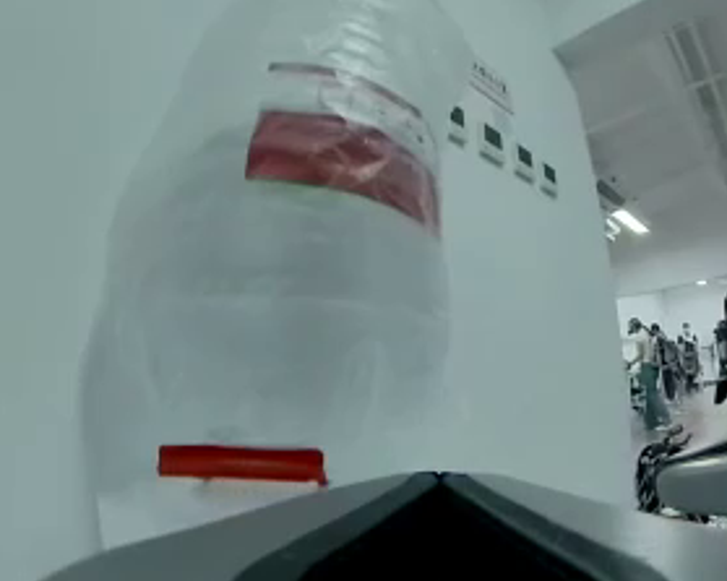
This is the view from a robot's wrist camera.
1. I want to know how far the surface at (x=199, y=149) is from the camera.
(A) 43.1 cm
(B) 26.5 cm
(B) 26.5 cm
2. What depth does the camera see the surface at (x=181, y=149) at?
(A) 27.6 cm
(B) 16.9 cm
(A) 27.6 cm
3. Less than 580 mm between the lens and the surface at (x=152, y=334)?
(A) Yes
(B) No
(A) Yes
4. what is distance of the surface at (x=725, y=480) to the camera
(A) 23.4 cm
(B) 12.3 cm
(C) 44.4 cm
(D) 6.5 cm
(B) 12.3 cm
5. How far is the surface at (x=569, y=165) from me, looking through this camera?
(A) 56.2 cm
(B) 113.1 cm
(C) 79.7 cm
(B) 113.1 cm
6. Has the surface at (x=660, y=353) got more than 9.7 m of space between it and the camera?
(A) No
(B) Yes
(A) No
